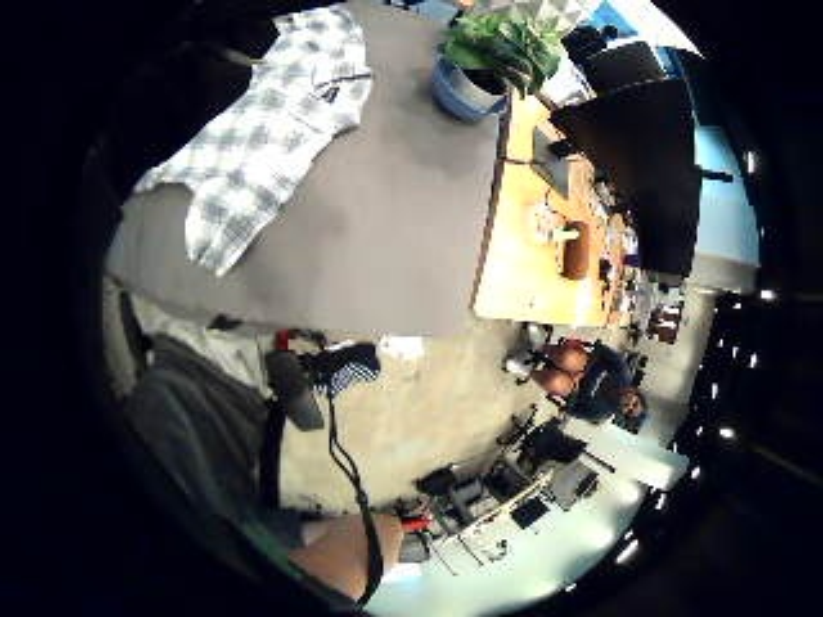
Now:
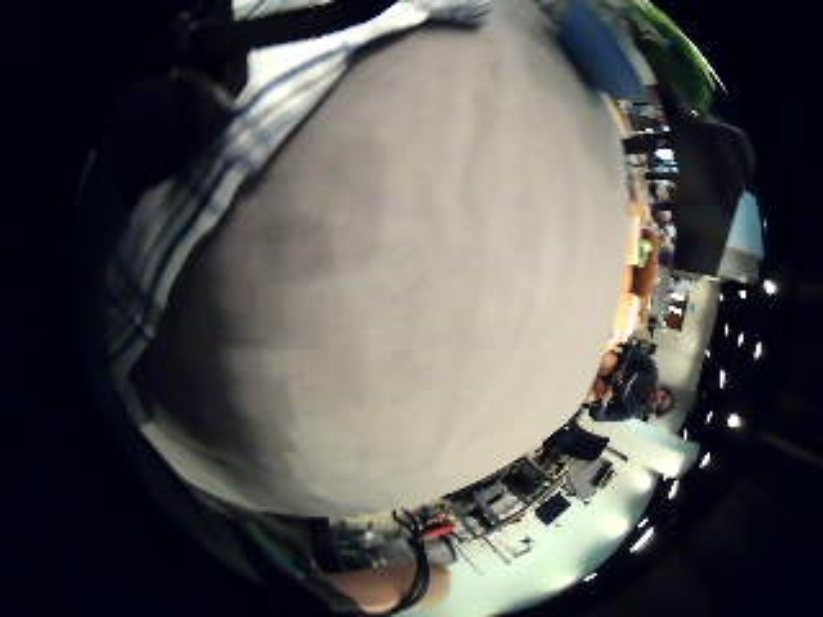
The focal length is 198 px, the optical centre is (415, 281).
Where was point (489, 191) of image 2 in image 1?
[348, 184]
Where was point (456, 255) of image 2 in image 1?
[336, 200]
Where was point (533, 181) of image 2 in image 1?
[369, 179]
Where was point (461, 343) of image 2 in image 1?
[337, 224]
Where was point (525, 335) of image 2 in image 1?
[366, 230]
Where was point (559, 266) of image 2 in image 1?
[384, 208]
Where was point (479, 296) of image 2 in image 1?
[343, 211]
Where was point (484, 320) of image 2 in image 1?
[345, 219]
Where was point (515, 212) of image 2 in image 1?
[358, 189]
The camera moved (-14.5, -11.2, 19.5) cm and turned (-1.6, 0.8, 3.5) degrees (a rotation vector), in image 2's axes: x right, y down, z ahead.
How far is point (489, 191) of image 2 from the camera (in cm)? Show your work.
Same point in image 1: (348, 184)
Lens distortion: too large to triangulate
Depth by eye: about 7.4 cm
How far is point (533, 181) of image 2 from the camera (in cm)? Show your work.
Same point in image 1: (369, 179)
Lens distortion: too large to triangulate
Depth by eye: about 8.3 cm
